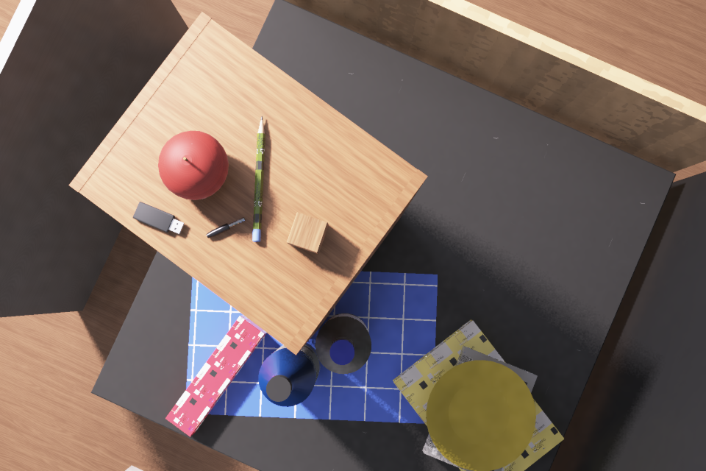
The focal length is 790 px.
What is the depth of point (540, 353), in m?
1.245
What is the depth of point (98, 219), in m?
1.803
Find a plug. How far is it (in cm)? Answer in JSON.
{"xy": [223, 228], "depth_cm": 79.2}
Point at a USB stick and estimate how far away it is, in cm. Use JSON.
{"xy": [157, 218], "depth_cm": 79.2}
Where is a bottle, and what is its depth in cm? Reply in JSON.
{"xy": [343, 344], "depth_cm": 94.7}
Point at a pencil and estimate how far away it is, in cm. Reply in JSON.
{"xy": [259, 183], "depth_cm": 79.4}
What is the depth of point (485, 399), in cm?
118.9
